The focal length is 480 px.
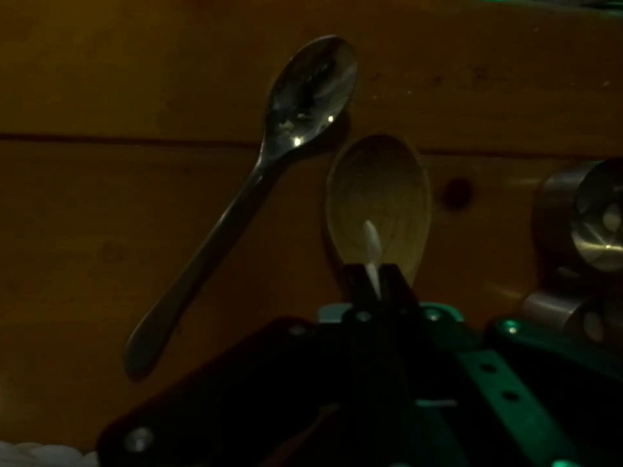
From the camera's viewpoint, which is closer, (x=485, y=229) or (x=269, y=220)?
(x=269, y=220)

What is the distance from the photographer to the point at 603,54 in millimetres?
275

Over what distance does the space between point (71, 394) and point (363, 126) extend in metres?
0.183

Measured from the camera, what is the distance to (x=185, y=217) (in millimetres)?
214

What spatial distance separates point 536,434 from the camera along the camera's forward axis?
79mm

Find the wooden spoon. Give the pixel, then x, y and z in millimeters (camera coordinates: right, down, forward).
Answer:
(383, 176), at (34, -28, 231)

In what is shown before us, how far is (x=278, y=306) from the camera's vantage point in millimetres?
230

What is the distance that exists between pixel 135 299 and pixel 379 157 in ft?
0.427

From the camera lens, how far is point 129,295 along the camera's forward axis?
8.22 inches

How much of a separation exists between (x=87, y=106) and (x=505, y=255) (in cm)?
22.1

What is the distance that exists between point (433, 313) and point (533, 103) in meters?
0.182

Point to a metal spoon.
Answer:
[232, 221]

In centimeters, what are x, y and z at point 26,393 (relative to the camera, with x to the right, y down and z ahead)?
(-12.3, 6.9, 20.0)

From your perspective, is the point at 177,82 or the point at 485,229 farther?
the point at 485,229

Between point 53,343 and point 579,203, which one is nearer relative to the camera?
point 53,343

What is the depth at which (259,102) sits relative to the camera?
0.722 ft

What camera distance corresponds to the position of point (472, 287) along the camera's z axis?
0.854 feet

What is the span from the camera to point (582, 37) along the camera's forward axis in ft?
0.886

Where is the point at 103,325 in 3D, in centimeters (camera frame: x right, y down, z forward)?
(-9.2, 4.1, 20.7)

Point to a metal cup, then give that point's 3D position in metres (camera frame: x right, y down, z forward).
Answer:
[582,249], at (0.140, 0.008, 0.254)
